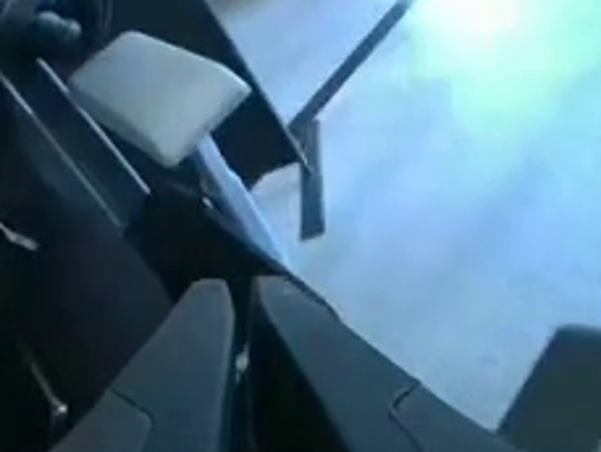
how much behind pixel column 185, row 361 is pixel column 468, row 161 65 in
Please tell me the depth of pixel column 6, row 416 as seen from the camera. 26 in
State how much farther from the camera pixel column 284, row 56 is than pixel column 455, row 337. 41 in
